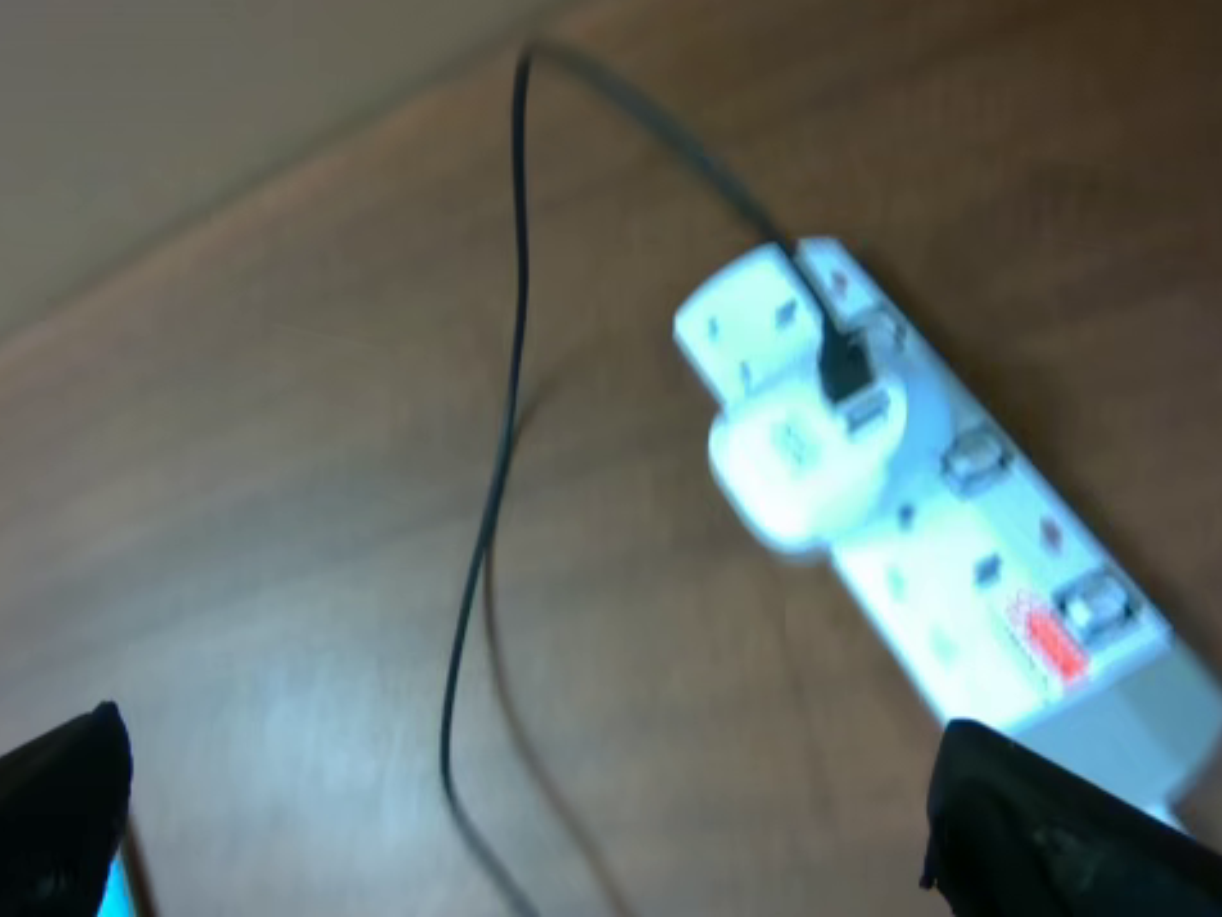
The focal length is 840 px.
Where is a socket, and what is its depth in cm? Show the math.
Pixel: (946, 538)
Endpoints: (865, 616), (1036, 468)
Apparent size = sqrt((1036 - 865)^2 + (616 - 468)^2) = 226 px
Physical size: about 7.0 cm
Depth = focal length * physical size / apparent size = 840 * 7.0 / 226 = 26.0 cm
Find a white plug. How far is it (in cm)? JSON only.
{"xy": [804, 453], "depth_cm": 24.4}
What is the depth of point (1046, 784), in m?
0.075
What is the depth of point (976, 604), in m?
0.244
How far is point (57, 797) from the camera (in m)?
0.080
